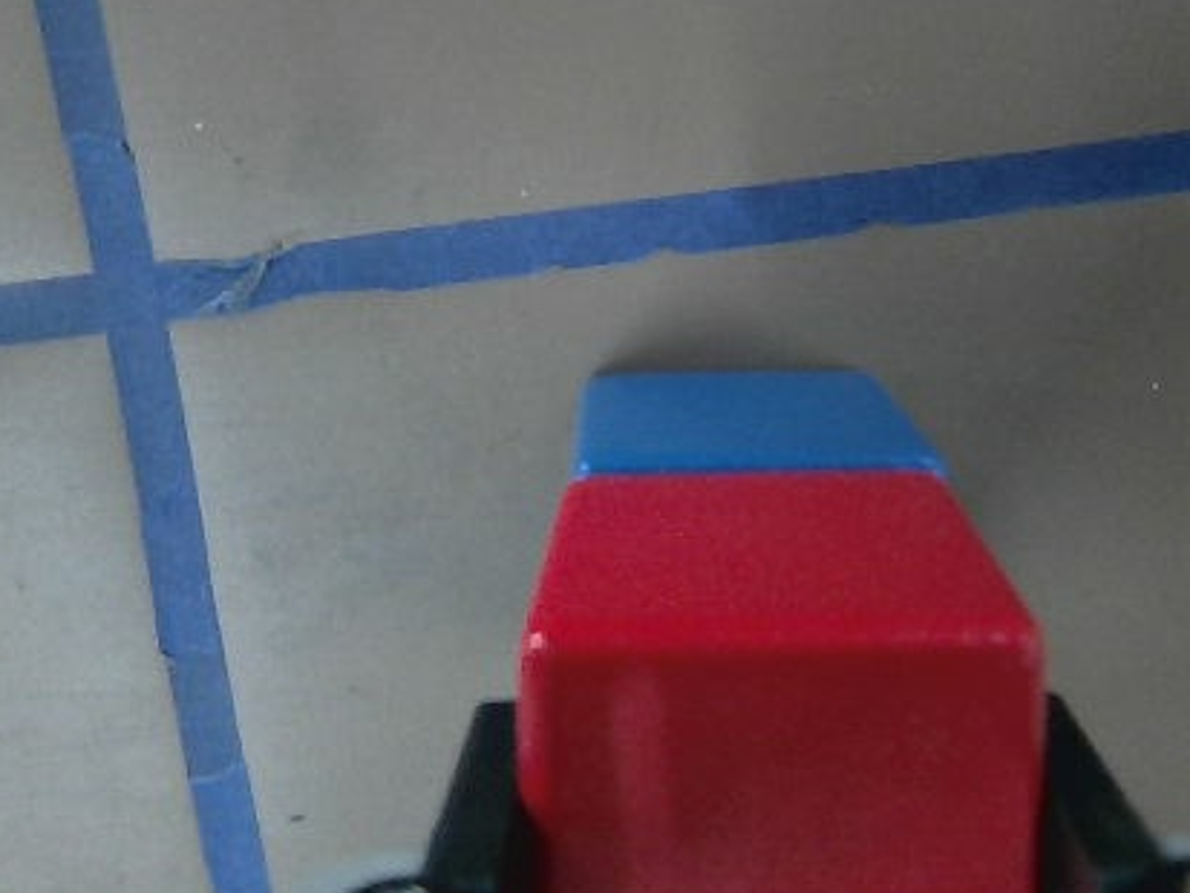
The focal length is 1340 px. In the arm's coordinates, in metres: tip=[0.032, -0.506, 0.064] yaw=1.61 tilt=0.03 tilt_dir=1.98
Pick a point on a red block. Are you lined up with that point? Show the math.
Red block: at (785, 672)
Going straight down, the gripper lands at: (764, 767)
Gap right in the image ≈ -0.001 m
Gap up in the image ≈ 0.022 m
Image right, in the arm's axes = (cos(yaw), sin(yaw)) = (cos(1.61), sin(1.61)) = (-0.039, 0.999)
Image up, in the arm's axes = (-sin(yaw), cos(yaw)) = (-0.999, -0.039)
Move = gap right · image right + gap up · image up = -0.001 · (-0.039, 0.999) + 0.022 · (-0.999, -0.039) = (-0.022, -0.002) m
Target = tip + move = (0.032, -0.506) + (-0.022, -0.002) = (0.010, -0.508) m
Distance to move = √((-0.022)² + (-0.002)²) = 0.022 m
Lined up (within 0.02 m)? 0.022 ≥ 0.02, so no
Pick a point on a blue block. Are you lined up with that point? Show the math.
Blue block: at (649, 422)
Going straight down, the gripper lands at: (764, 767)
Gap right in the image ≈ -0.013 m
Gap up in the image ≈ 0.035 m
Image right, in the arm's axes = (cos(yaw), sin(yaw)) = (cos(1.61), sin(1.61)) = (-0.039, 0.999)
Image up, in the arm's axes = (-sin(yaw), cos(yaw)) = (-0.999, -0.039)
Move = gap right · image right + gap up · image up = -0.013 · (-0.039, 0.999) + 0.035 · (-0.999, -0.039) = (-0.034, -0.014) m
Target = tip + move = (0.032, -0.506) + (-0.034, -0.014) = (-0.002, -0.520) m
Distance to move = √((-0.034)² + (-0.014)²) = 0.037 m
Lined up (within 0.02 m)? 0.037 ≥ 0.02, so no
